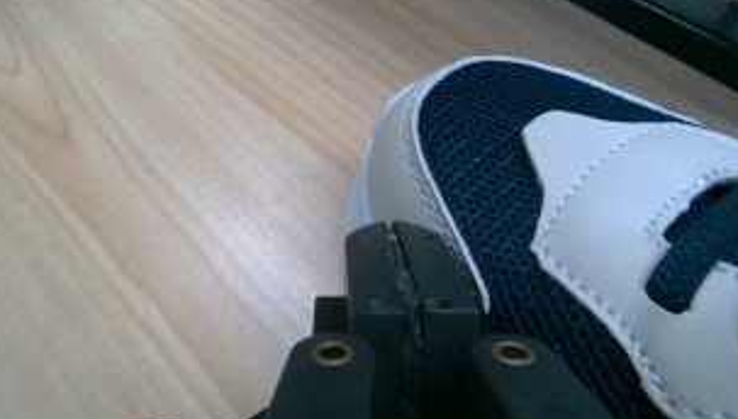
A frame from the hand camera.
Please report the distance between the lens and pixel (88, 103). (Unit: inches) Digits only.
6.8
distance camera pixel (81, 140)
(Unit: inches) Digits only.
6.4
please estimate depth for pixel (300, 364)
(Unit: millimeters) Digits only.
66
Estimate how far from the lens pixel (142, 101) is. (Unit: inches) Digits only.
6.9
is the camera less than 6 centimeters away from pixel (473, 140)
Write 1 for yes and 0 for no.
0
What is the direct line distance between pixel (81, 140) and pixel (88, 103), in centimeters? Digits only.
1.6
